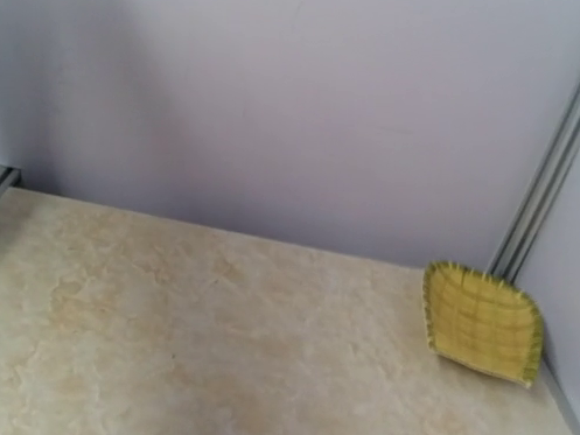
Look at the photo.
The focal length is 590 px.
**The yellow woven dish at pixel (482, 323) — depth?
(A) 109.0 cm
(B) 158.7 cm
(C) 74.9 cm
(D) 230.9 cm**
(C)

**So which is further, the spot at pixel (239, 65) or the spot at pixel (330, 356)?
(A) the spot at pixel (330, 356)
(B) the spot at pixel (239, 65)**
(B)

**Can you tell me whether the spot at pixel (89, 318) or the spot at pixel (186, 258) is closer to the camera?
(A) the spot at pixel (186, 258)
(B) the spot at pixel (89, 318)**
(B)

**how far away is the spot at pixel (396, 244) from the camera in this shot
(A) 88.9 cm
(B) 150.0 cm**
(A)

**Okay, how far behind the spot at pixel (145, 328) does the spot at pixel (332, 241) sit?
(A) 8.8 cm
(B) 29.2 cm
(C) 16.0 cm**
(B)

**What is the distance between the spot at pixel (186, 258) and the spot at pixel (89, 318), measured point to point?
(A) 7.7 cm
(B) 1.6 cm
(C) 16.7 cm
(D) 3.5 cm**
(C)

